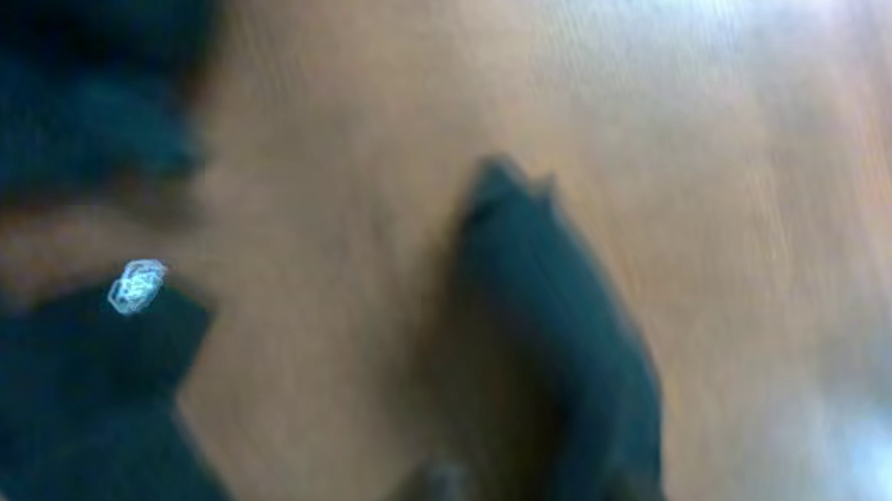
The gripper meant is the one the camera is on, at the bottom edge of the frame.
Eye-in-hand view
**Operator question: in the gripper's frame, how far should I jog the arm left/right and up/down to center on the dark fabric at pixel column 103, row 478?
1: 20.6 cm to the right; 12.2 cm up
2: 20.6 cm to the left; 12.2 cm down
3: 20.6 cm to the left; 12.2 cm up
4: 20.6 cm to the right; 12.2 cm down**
2

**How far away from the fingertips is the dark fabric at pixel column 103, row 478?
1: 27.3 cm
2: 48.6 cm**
1

